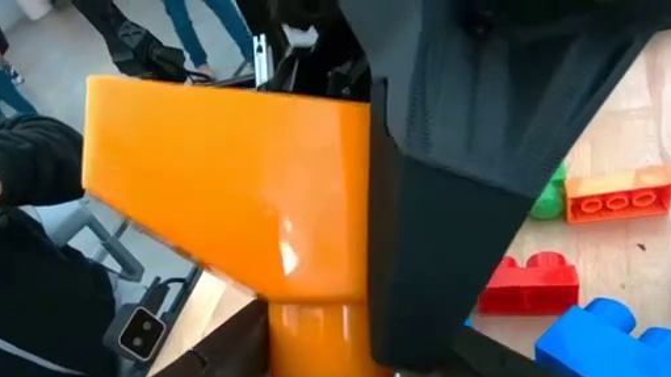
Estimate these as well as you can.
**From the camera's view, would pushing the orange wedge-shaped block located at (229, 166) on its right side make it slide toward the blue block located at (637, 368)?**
No

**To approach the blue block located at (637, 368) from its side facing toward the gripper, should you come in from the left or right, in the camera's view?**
Left

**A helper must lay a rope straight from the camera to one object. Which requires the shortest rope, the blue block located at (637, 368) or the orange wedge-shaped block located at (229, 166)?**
The orange wedge-shaped block

